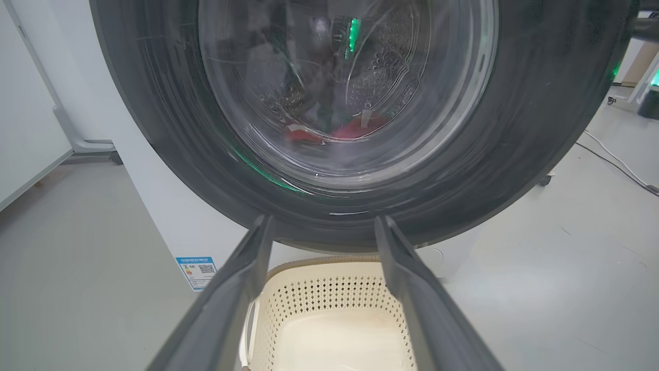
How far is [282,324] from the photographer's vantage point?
0.46 m

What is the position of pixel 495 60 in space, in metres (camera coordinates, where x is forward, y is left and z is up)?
(0.252, -0.172, 0.124)

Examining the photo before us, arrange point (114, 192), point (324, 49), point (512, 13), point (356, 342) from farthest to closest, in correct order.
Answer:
point (114, 192), point (356, 342), point (324, 49), point (512, 13)

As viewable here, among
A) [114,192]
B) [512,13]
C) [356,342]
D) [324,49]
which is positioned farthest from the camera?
[114,192]

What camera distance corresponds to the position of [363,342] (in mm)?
445

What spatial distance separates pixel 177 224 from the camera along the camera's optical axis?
38.4 centimetres

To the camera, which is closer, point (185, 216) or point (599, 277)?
point (185, 216)

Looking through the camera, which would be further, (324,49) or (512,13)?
(324,49)

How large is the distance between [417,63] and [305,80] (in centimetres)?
14.4

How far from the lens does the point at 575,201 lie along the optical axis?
0.81m

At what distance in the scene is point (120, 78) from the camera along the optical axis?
0.728ft

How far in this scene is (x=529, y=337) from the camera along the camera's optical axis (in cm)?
45.7

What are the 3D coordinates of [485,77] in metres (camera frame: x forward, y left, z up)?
(0.264, -0.169, 0.111)

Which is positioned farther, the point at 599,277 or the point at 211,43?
the point at 599,277

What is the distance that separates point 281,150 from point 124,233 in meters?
0.59

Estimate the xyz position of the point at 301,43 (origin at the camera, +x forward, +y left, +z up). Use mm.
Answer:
(302, 34, 167)

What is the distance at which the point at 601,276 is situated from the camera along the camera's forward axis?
57.5 cm

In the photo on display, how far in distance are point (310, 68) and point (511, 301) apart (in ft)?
2.01

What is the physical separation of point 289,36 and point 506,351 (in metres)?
0.62

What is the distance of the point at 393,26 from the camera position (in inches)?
11.43

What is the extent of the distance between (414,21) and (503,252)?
616 mm

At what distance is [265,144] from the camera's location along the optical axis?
333mm

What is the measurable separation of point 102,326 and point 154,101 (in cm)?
48.7
